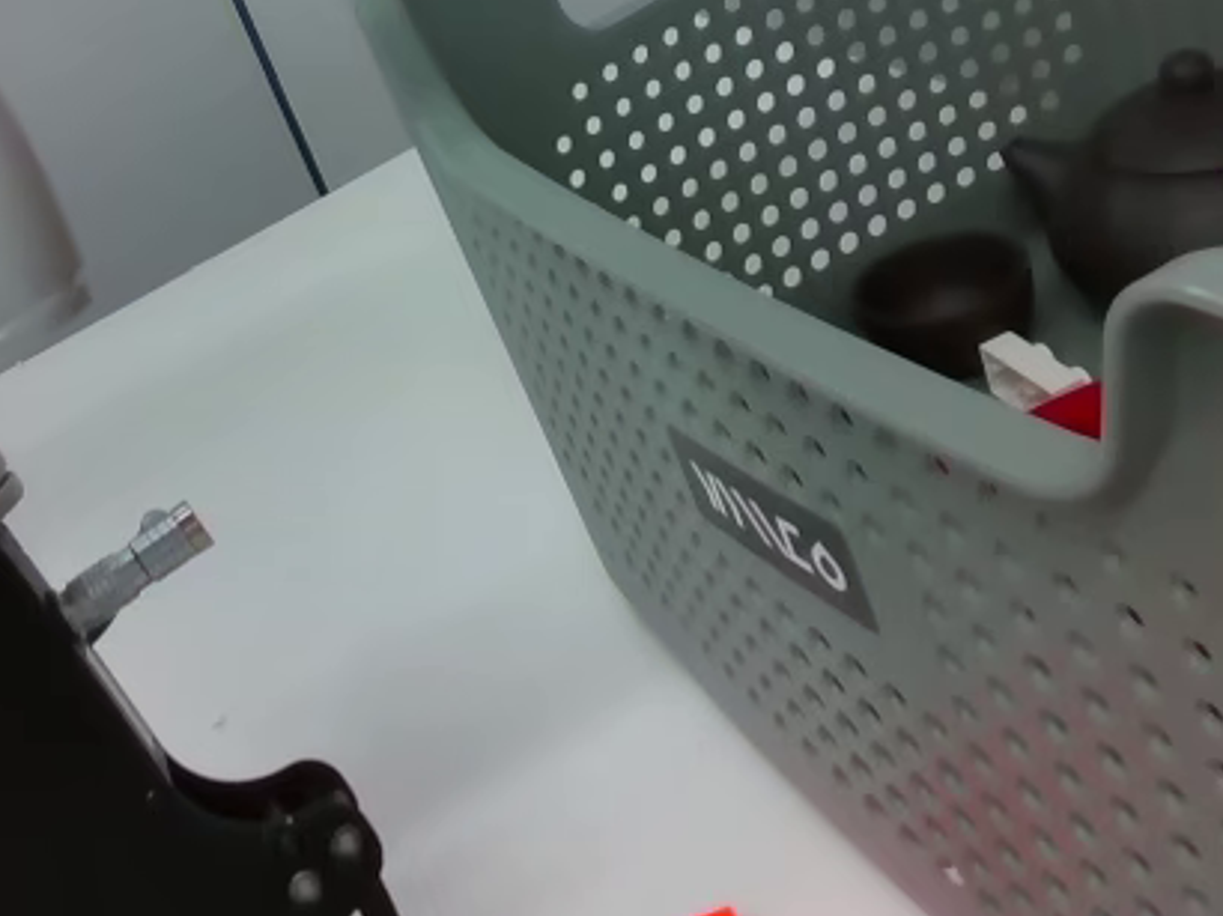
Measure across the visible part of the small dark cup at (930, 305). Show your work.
Actual size ≈ 4.8 cm
Opposite edges: (854, 305), (1033, 305)
Size in the image = 1033 − 854 = 179 px
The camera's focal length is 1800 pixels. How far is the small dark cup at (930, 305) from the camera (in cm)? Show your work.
Depth = focal length × actual size ÷ size in the image = 1800 × 4.8 ÷ 179 = 48.3 cm
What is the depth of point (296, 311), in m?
0.700
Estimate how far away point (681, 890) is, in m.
0.388
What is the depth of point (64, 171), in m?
0.875
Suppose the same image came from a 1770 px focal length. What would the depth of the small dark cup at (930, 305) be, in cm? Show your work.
Depth = focal length × actual size ÷ size in the image = 1770 × 4.8 ÷ 179 = 47.5 cm
